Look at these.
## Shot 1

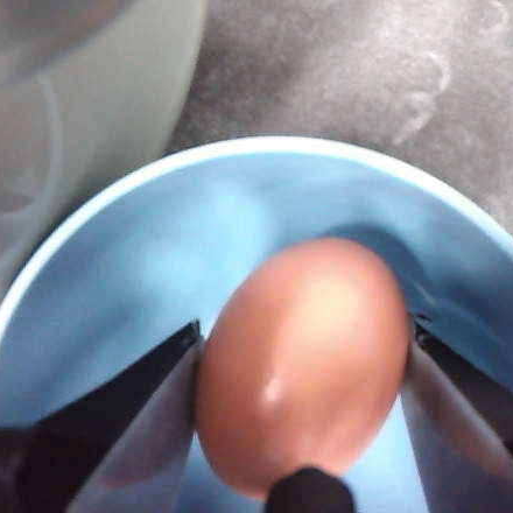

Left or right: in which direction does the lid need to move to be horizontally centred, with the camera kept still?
right
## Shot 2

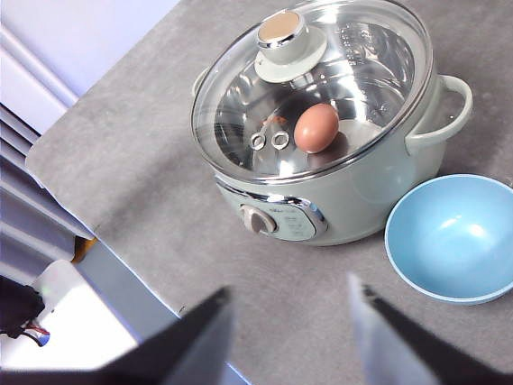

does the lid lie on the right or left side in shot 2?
right
